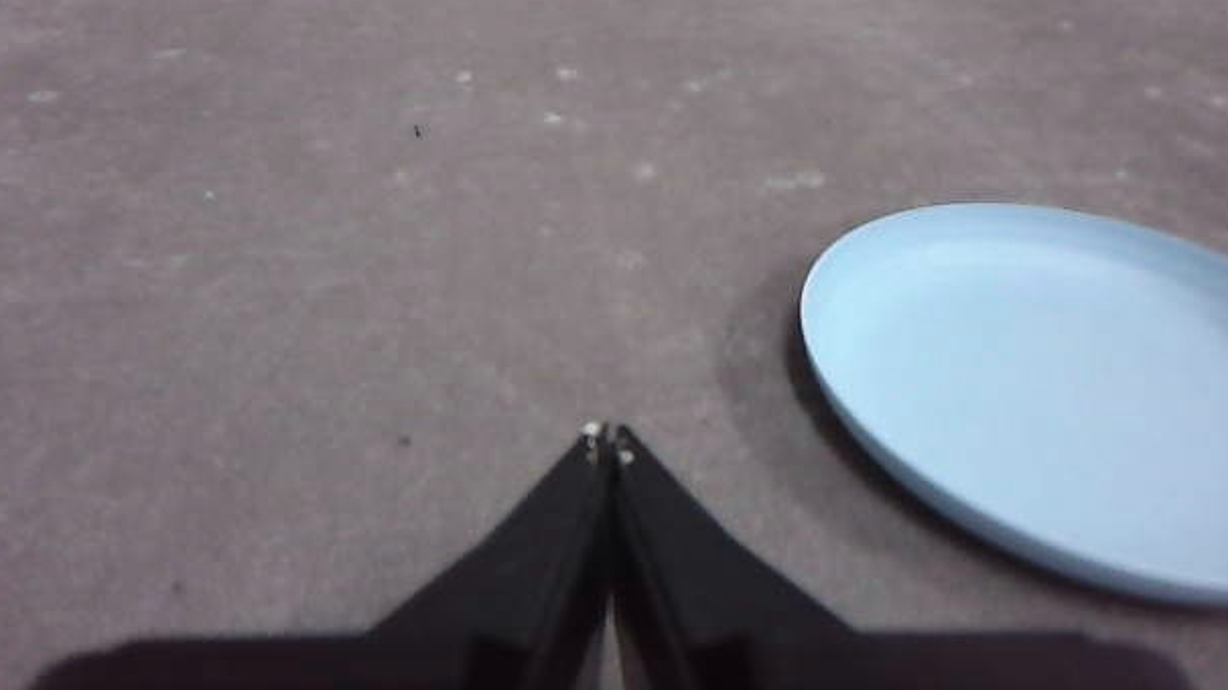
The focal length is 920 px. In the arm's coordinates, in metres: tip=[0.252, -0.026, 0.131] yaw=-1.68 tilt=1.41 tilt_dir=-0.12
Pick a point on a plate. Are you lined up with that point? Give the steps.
Plate: pixel (1036, 362)
Spot straight below the gripper: below the image
Error right in the image ~ 0.164 m
Error up in the image ~ 0.181 m
Image right, in the arm's axes = (cos(yaw), sin(yaw)) = (cos(-1.68), sin(-1.68)) = (-0.109, -0.994)
Image up, in the arm's axes = (-sin(yaw), cos(yaw)) = (0.994, -0.109)
Move = error right * image right + error up * image up = 0.164 * (-0.109, -0.994) + 0.181 * (0.994, -0.109) = (0.162, -0.183) m
Goal = tip + move = (0.252, -0.026) + (0.162, -0.183) = (0.414, -0.209) m
Distance to move = sqrt(0.162**2 + (-0.183)**2) = 0.244 m
Lined up (within 0.02 m)? 0.244 >= 0.02, so no
